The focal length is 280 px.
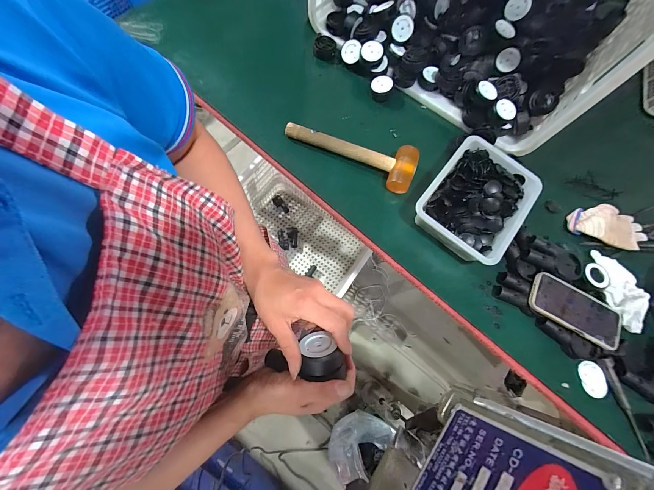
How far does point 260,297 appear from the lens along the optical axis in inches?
12.55

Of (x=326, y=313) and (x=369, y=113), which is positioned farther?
(x=369, y=113)

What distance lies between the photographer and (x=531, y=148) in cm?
59.9

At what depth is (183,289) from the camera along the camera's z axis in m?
0.21

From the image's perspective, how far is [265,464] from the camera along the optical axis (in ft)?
3.72

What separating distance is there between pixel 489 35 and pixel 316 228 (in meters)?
1.02

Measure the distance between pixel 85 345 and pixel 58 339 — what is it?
0.01 metres

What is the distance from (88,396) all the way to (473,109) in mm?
785

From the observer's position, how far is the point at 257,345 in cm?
42.8

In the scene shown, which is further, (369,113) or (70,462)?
(369,113)

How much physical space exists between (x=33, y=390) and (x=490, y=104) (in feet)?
2.60

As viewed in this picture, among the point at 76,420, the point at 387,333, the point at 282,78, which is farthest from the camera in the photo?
the point at 387,333

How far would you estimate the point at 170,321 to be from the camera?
0.21 m

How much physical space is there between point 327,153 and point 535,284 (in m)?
0.48

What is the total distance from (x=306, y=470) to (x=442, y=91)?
4.697ft

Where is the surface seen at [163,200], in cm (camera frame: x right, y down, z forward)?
(-12.1, -3.2, 20.5)

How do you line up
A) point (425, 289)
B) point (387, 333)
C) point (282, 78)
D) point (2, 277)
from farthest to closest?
1. point (387, 333)
2. point (282, 78)
3. point (425, 289)
4. point (2, 277)

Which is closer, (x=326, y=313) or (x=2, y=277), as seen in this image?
(x=2, y=277)

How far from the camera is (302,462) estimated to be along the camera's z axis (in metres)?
1.16

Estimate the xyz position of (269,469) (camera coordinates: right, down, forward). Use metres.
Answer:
(-0.234, 0.915, 1.133)

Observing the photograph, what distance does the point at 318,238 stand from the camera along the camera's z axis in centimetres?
145.9

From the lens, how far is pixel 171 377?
0.710 feet

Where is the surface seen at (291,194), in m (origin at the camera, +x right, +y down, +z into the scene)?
(-0.188, -0.266, 1.475)
